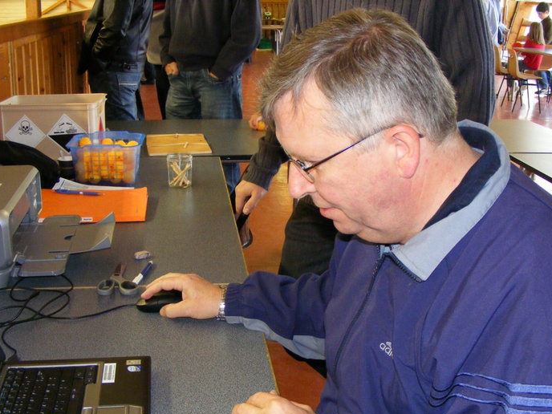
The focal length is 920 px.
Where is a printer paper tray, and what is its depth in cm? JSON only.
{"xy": [59, 243], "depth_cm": 210.1}
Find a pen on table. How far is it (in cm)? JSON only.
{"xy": [77, 192], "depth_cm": 248.5}
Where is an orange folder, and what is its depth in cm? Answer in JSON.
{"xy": [97, 204], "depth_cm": 241.6}
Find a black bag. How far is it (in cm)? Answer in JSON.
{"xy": [16, 158], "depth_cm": 249.1}
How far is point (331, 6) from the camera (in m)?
2.517
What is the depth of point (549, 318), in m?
1.494
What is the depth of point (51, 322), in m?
1.897
